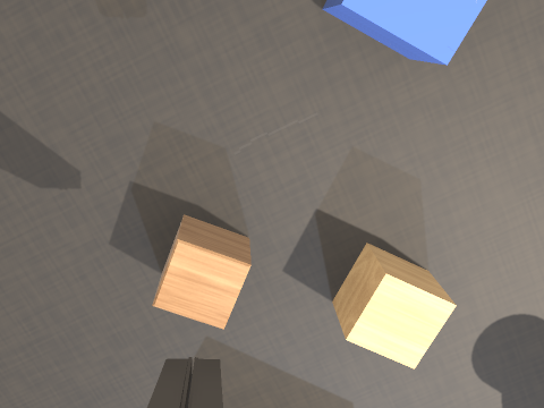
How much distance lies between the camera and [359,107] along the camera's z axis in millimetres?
177

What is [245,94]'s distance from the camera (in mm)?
174

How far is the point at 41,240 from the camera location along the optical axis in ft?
0.603

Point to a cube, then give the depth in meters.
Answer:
(203, 272), 0.165 meters

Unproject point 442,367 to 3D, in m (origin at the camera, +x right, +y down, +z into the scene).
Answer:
(0.064, 0.062, 0.209)

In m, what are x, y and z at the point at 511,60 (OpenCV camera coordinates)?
(0.076, -0.045, 0.176)

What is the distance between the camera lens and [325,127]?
0.179m

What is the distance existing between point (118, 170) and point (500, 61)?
12.8cm

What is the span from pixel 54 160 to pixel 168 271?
0.054m

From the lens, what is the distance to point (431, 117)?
0.590ft

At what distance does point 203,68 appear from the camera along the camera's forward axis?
17.0cm

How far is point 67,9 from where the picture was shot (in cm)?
16.2

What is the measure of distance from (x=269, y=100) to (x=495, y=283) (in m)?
0.105

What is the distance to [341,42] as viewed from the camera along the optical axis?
0.560ft

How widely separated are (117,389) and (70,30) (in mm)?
130
